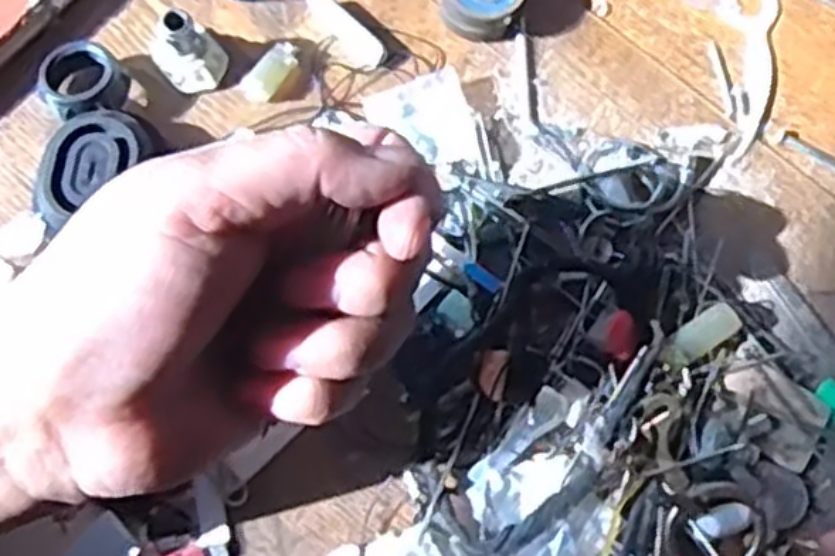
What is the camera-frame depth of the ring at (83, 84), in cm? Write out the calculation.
Opposite edges: (36, 81), (131, 81)
Physical size across the view ≈ 3.3 cm
Size in the image = 131 - 36 = 95 px
Focal length ≈ 940 px
Distance from the camera = focal length * physical size / size in the image = 940 * 3.3 / 95 = 32.7 cm
